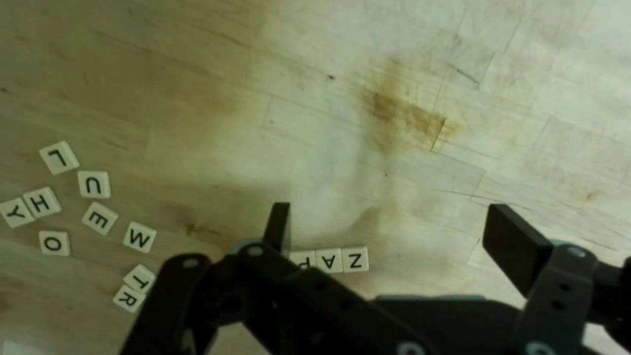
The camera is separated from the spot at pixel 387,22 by 21.3 cm.
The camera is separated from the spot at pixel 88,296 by 27.8 cm.
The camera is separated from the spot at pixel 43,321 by 28.6 cm.
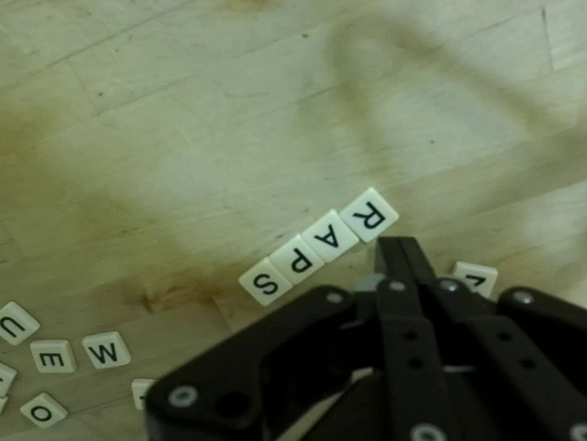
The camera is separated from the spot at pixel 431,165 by 18.1 cm.
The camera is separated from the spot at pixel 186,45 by 17.1 cm.
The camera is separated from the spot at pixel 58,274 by 21.9 cm.
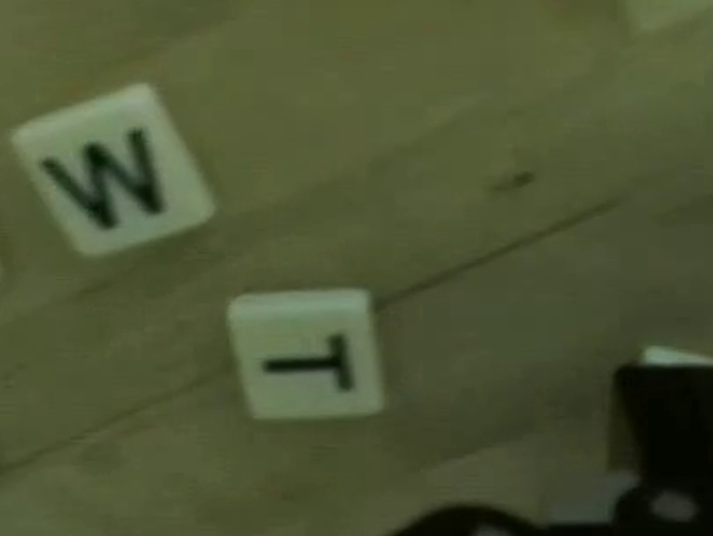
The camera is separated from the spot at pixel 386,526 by 19.3 cm.
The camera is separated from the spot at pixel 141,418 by 18.6 cm.
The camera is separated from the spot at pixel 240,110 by 15.9 cm.
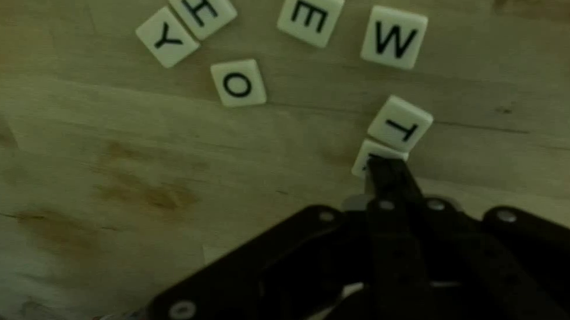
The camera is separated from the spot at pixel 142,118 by 19.7 cm.
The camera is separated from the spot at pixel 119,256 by 27.1 cm.
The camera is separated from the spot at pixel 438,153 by 16.9 cm.
